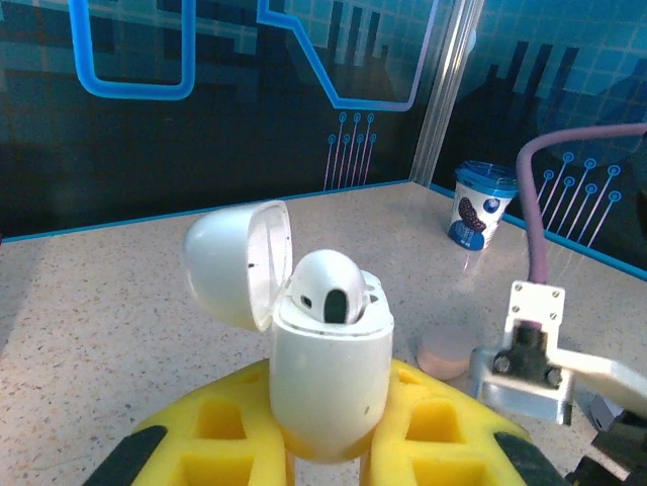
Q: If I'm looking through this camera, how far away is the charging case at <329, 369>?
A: approximately 5.6 cm
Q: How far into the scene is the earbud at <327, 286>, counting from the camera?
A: approximately 6.1 cm
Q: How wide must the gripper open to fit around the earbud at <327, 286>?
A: approximately 1.3 cm
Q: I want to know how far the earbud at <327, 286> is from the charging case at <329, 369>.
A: approximately 1.2 cm
